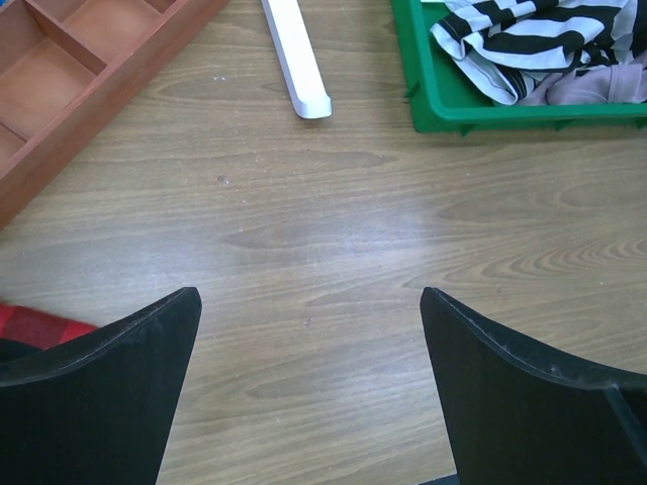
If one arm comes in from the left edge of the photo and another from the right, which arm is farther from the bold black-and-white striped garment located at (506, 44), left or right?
left
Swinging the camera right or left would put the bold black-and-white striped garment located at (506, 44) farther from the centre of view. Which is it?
left
